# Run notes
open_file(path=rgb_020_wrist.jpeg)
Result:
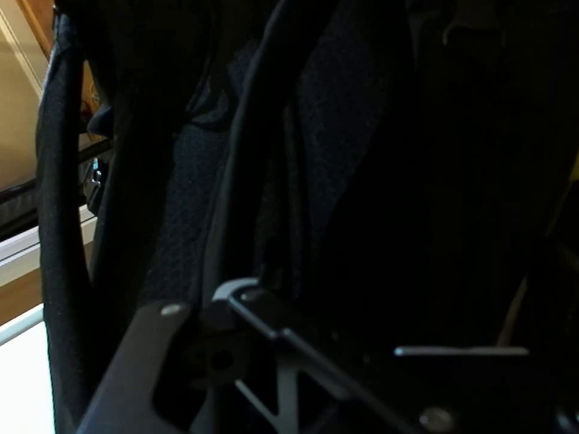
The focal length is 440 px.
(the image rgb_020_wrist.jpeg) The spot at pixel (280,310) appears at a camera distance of 108 millimeters.
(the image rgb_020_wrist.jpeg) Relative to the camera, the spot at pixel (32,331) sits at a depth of 638 millimeters.
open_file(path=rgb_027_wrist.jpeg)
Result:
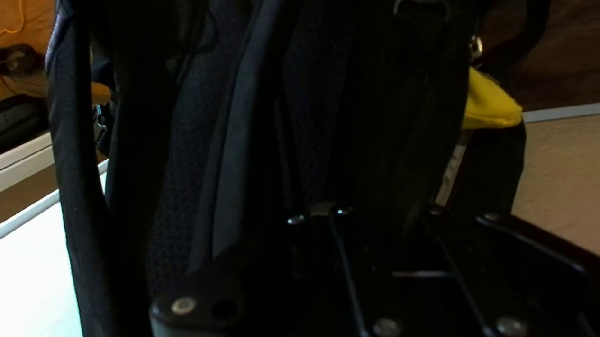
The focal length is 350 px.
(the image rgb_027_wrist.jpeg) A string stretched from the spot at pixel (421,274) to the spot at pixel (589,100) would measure 319 millimeters.
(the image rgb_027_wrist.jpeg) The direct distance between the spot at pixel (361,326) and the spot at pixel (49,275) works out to 491 millimeters.
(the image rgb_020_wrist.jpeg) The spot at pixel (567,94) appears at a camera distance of 153 millimeters.
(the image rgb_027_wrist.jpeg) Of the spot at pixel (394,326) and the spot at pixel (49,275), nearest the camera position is the spot at pixel (394,326).
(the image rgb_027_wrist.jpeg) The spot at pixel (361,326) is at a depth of 69 millimeters.
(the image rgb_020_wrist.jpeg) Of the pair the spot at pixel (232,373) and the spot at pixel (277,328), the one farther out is the spot at pixel (232,373).
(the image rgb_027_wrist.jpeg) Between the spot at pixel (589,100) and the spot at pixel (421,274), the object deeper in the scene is the spot at pixel (589,100).
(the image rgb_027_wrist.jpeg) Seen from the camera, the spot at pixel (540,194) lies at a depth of 268 millimeters.
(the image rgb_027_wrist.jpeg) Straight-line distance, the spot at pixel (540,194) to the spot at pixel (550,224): 33 millimeters.
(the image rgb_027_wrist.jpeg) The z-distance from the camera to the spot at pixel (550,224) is 243 millimeters.
